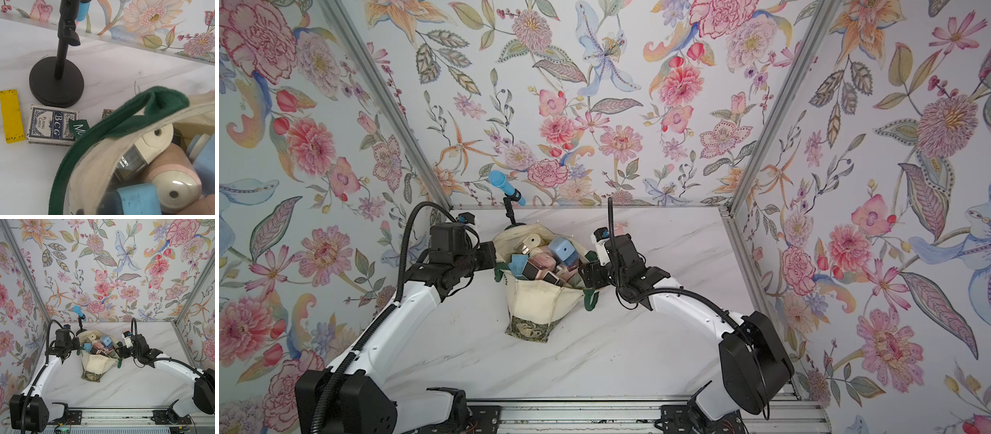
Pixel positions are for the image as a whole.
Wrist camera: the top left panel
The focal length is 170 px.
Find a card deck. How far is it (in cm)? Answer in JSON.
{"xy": [52, 124], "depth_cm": 30.2}
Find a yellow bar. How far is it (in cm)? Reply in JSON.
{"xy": [11, 116], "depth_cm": 29.6}
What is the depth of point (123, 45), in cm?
45.0
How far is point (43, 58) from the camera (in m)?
0.349
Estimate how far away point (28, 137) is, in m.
0.285
